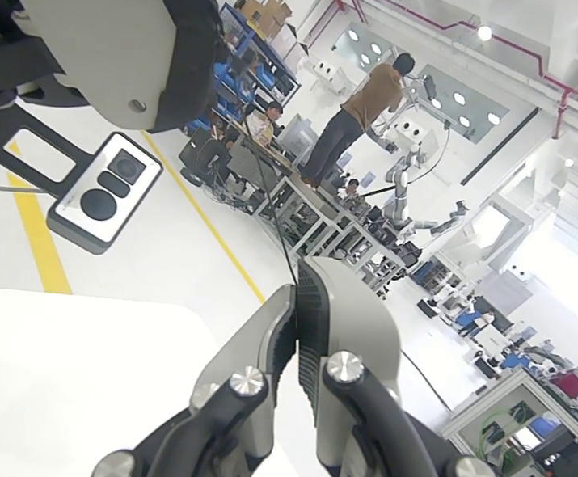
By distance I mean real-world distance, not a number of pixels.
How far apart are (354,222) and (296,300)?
4121 mm

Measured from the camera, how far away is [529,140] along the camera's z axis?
5938 mm

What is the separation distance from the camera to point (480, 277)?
5943mm

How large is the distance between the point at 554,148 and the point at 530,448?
16.640 ft

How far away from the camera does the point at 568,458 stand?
8.318ft

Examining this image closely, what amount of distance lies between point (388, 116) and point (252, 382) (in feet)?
15.29

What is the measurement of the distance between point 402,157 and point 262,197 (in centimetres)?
170.1

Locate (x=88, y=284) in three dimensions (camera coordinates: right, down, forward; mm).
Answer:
(-863, 209, 1553)

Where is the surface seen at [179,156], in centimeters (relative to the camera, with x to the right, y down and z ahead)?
(-117.8, -84.7, 403.8)

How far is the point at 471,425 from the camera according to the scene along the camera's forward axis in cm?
275.1

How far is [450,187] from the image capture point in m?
5.73

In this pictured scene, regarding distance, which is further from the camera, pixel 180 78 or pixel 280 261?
pixel 280 261

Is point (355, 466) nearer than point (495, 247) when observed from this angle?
Yes

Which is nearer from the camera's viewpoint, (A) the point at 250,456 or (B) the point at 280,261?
(A) the point at 250,456

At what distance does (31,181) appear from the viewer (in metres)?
0.21

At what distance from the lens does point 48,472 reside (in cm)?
30.2

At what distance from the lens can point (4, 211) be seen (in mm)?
1562

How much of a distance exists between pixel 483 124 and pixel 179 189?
17.650 ft

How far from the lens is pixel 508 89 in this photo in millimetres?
5919

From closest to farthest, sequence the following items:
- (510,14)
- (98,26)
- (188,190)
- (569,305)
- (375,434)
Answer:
(375,434)
(98,26)
(188,190)
(510,14)
(569,305)

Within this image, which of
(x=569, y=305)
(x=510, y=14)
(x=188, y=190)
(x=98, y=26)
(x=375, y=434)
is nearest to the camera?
(x=375, y=434)

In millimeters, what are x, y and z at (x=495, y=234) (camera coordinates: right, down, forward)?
(3395, -18, 5868)

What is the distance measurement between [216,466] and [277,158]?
4189 millimetres
